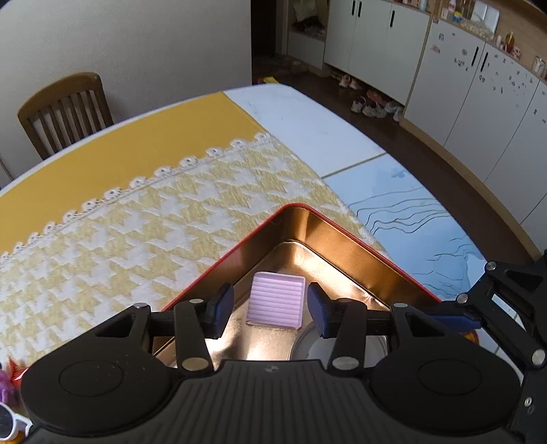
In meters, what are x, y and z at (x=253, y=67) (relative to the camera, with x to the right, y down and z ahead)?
(-0.179, -1.644, 2.246)

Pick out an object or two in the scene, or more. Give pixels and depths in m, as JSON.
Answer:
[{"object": "yellow-and-white houndstooth runner", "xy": [154, 225], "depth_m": 0.246}, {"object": "bench", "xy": [306, 50], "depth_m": 2.183}, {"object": "ribbed lilac plastic square", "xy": [276, 300], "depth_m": 0.192}]

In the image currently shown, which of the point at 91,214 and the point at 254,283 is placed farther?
the point at 91,214

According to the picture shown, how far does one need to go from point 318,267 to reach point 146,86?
1073 mm

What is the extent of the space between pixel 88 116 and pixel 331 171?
0.960 metres

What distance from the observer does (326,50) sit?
1964 millimetres

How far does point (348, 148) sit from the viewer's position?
33.3cm

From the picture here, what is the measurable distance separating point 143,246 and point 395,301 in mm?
235

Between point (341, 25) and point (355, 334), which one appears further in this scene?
point (341, 25)

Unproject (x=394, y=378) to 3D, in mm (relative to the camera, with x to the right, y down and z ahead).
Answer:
(31, 38, 50)

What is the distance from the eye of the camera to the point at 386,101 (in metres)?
1.812

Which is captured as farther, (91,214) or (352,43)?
(352,43)

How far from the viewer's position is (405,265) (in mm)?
230

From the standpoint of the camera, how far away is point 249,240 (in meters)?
0.170

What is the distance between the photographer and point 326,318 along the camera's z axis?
0.331ft

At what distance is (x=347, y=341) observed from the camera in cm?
7.2

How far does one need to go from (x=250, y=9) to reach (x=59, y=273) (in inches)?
46.86

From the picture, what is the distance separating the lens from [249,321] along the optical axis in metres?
0.185
